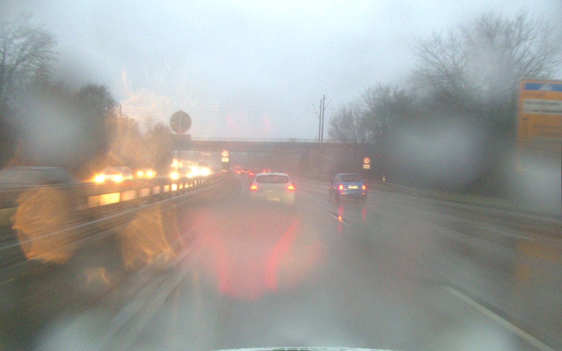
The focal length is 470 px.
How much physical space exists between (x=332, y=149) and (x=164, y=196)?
3844 cm

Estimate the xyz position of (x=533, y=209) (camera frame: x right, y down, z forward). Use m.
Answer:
(11.41, 1.61, 21.74)

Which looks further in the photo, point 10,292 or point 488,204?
point 488,204

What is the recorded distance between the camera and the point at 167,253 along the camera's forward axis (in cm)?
843

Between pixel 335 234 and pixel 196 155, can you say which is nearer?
pixel 335 234

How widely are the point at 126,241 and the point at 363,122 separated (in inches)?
1689

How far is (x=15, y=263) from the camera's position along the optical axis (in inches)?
186

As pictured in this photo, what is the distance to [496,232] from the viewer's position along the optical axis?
22166 mm

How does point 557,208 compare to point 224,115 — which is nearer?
point 557,208

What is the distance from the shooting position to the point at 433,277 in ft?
23.5

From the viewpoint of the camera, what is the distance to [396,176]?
4985cm

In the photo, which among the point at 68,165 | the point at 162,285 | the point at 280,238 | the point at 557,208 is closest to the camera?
the point at 162,285

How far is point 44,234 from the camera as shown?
21.0ft

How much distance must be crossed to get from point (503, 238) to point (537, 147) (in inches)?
168

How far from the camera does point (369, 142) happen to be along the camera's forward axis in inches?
1981

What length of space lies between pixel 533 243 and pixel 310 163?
12.2 meters

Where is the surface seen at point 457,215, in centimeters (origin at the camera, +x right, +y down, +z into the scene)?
(830, 199, 2286)

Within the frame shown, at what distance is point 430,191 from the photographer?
126 feet

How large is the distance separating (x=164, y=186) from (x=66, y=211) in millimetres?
6760

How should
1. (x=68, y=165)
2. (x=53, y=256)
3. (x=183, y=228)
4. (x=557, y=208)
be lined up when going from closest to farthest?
(x=53, y=256) < (x=183, y=228) < (x=557, y=208) < (x=68, y=165)

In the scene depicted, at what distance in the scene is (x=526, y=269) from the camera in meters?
21.7

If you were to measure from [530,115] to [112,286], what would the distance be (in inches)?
830

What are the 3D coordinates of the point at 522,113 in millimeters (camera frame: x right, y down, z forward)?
(10866, -2567, 21671)
